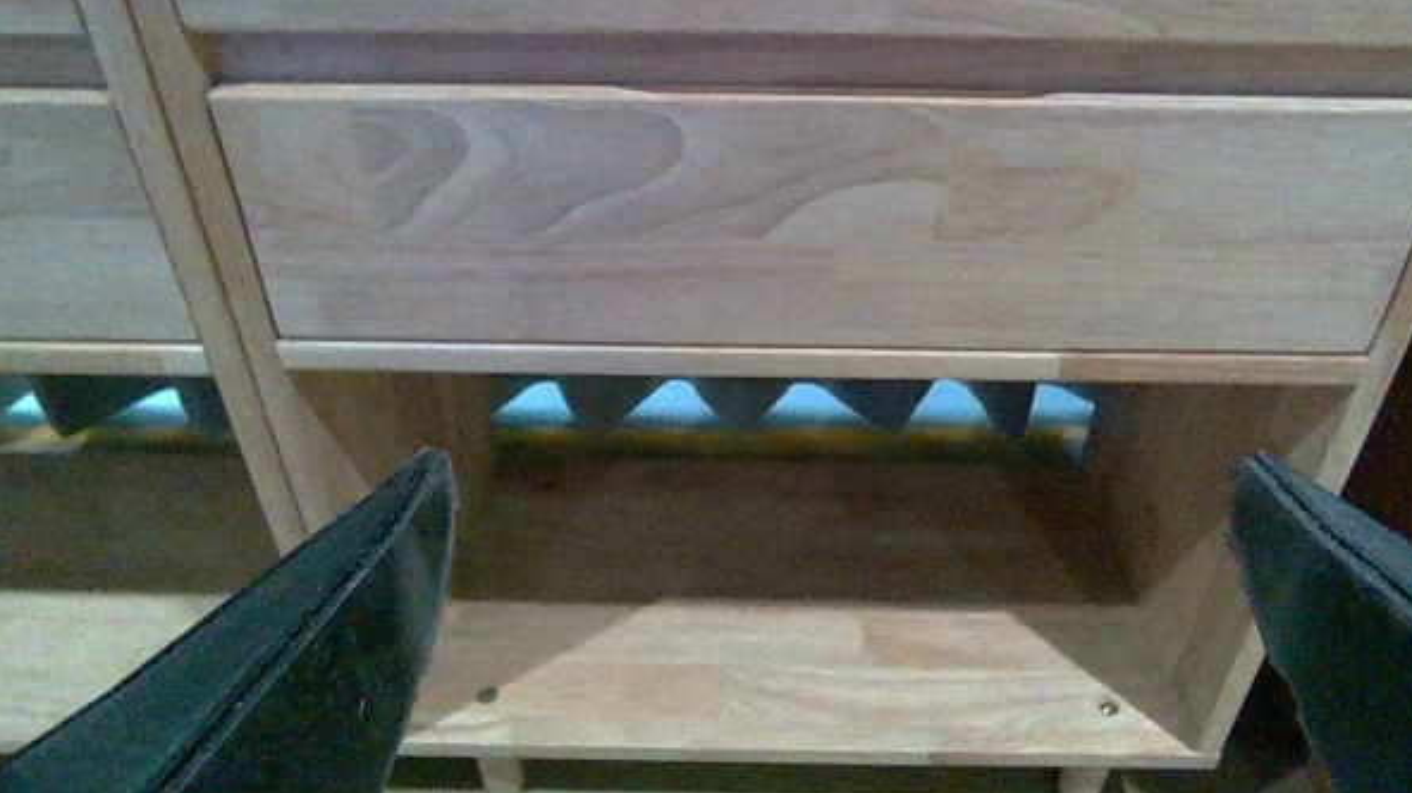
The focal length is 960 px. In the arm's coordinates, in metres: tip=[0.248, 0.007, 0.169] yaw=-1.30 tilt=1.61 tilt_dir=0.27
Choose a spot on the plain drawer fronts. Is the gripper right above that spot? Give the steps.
Plain drawer fronts: pixel (806, 218)
Going straight down, the gripper lands: below the picture
Gap right in the picture ~ 0.012 m
Gap up in the picture ~ 0.326 m
Picture right, in the arm's axes = (cos(yaw), sin(yaw)) = (cos(-1.30), sin(-1.30)) = (0.267, -0.964)
Picture up, in the arm's axes = (-sin(yaw), cos(yaw)) = (0.964, 0.267)
Move = gap right * picture right + gap up * picture up = 0.012 * (0.267, -0.964) + 0.326 * (0.964, 0.267) = (0.317, 0.075) m
Goal = tip + move = (0.248, 0.007) + (0.317, 0.075) = (0.565, 0.082) m
Length of the move = sqrt(0.317**2 + 0.075**2) = 0.326 m
Lined up (within 0.02 m)? 0.326 >= 0.02, so no
